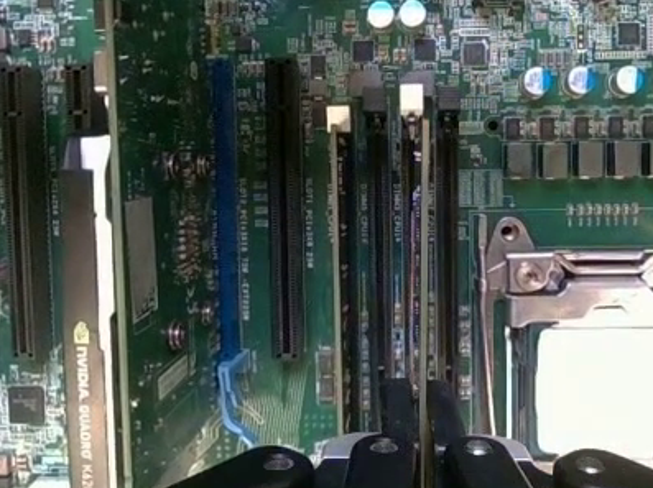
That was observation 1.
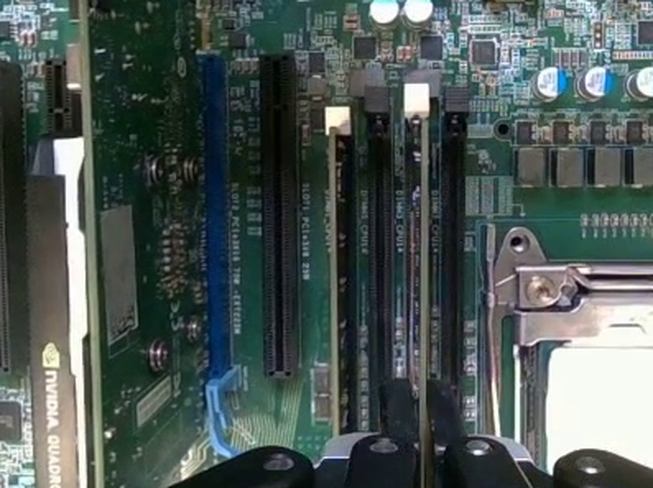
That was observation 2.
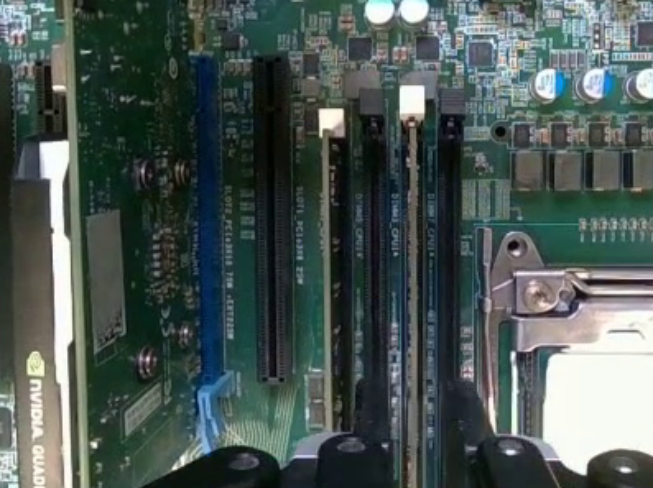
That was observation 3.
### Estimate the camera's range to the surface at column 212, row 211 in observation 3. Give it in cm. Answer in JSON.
{"estimate_cm": 18.7}

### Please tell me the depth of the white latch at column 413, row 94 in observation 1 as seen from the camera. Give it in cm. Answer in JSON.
{"estimate_cm": 17.5}

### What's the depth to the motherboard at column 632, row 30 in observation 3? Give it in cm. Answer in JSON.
{"estimate_cm": 16.9}

